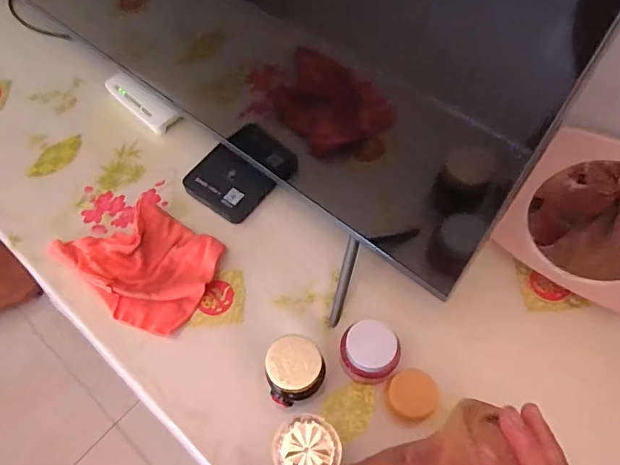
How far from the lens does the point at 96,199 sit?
672 millimetres

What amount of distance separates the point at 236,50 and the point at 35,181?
40.4 cm

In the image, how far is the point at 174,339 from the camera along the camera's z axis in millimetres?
561

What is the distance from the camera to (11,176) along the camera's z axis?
70.3 centimetres

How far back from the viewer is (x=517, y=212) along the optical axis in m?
0.553

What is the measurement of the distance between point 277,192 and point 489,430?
0.429 meters

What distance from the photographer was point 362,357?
1.639ft

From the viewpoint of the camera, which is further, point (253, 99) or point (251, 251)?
point (253, 99)

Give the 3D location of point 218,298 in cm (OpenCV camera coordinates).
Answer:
(-11.8, 8.4, 58.7)

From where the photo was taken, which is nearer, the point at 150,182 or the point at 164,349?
the point at 164,349

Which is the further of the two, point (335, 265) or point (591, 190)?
point (591, 190)

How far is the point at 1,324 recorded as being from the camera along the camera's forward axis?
58.22 inches

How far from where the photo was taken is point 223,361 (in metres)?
0.545

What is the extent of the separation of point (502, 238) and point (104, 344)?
49.9 centimetres

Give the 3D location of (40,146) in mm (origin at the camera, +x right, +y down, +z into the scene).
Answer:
(-433, -137, 729)

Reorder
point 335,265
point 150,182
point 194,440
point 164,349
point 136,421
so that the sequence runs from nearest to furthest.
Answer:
point 194,440, point 164,349, point 335,265, point 150,182, point 136,421

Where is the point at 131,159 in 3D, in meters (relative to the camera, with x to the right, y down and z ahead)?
(-0.276, -0.112, 0.708)

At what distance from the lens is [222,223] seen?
633mm

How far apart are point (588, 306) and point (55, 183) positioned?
75.4 centimetres

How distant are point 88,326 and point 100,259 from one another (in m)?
0.089

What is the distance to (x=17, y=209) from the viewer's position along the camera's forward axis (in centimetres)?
68.4

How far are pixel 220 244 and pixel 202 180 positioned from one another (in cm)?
10.2

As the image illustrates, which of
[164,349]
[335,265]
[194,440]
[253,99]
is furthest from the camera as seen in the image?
[253,99]
